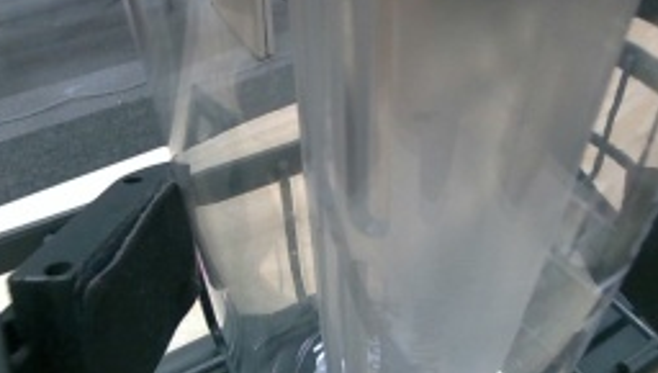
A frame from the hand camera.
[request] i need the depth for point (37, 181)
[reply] 1.238 metres from the camera.
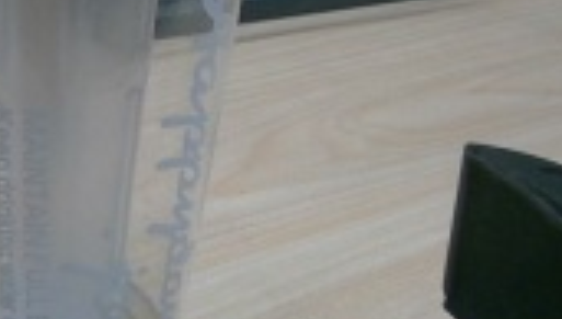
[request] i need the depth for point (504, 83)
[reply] 0.389 metres from the camera.
